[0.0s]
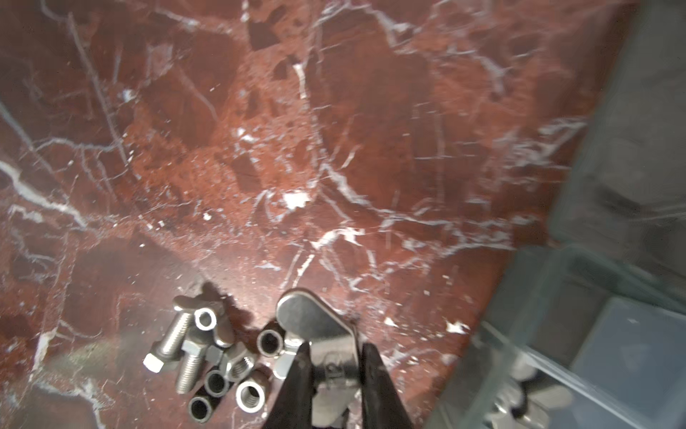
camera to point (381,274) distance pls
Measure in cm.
19.2 cm
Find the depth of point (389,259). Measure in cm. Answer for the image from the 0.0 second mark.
19.2 cm
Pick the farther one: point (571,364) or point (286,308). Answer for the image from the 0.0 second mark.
point (571,364)
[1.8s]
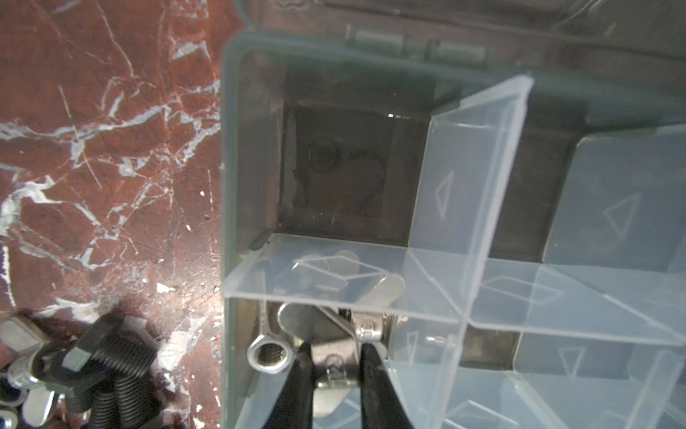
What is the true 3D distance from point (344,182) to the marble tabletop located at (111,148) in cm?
11.1 cm
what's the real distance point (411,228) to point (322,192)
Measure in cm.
4.8 cm
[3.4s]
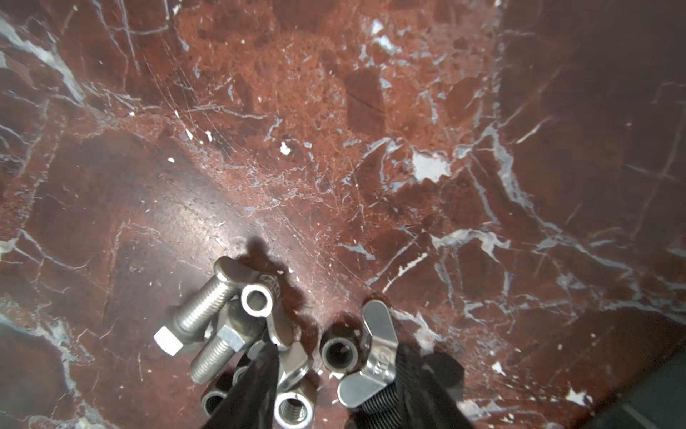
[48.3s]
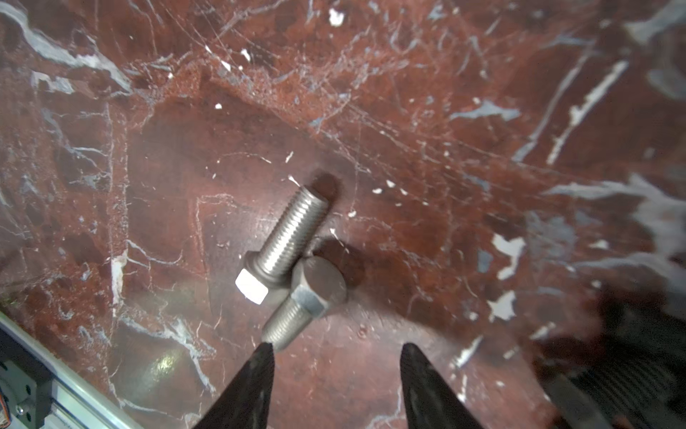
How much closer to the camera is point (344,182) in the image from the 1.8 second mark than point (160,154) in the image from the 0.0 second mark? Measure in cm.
9.3 cm
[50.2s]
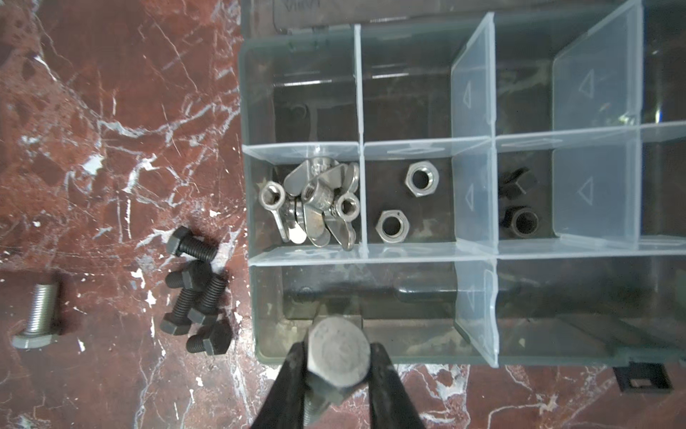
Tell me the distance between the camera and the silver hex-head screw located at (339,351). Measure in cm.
8.2 cm
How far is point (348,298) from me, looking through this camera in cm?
20.2 cm
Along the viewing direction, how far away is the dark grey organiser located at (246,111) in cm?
15.6 cm
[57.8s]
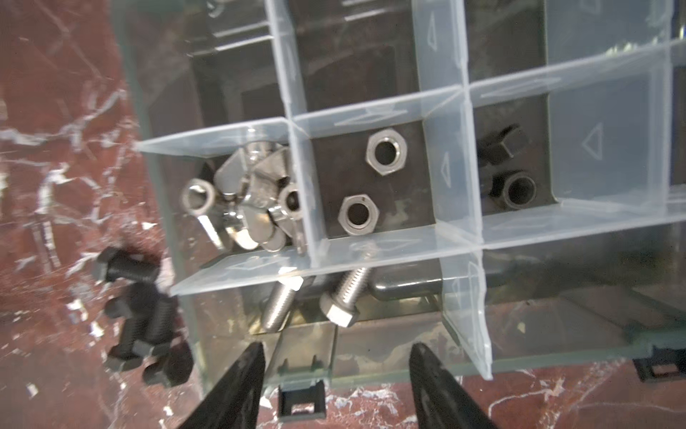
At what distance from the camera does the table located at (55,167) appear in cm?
17.3 cm
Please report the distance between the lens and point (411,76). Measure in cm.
14.9 cm
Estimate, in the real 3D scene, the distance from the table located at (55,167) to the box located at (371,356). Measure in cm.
25.1 cm
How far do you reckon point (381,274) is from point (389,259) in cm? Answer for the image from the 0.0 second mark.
1.3 cm
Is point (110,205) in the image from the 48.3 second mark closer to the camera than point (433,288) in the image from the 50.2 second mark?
yes
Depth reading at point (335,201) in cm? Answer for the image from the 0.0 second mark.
19.6 cm
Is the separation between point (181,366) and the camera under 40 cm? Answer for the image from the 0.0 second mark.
yes
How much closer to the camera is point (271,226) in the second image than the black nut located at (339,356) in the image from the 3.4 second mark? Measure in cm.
2.6 cm
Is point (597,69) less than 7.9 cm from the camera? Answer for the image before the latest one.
no
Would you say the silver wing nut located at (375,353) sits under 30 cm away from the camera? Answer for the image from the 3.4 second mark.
yes
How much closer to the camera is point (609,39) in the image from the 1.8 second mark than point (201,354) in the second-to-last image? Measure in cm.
10.9 cm
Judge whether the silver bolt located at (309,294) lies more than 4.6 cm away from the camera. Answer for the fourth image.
yes
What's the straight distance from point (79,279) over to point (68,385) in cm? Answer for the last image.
9.0 cm
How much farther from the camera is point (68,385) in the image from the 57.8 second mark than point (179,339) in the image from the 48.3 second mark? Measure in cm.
4.1 cm
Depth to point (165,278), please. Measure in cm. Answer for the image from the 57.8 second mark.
18.1 cm
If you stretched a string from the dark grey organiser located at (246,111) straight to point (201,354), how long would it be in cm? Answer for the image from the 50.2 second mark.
20.0 cm
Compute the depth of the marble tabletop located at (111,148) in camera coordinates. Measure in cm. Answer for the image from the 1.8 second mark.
11.4 cm
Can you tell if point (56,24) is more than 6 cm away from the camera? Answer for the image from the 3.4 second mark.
yes
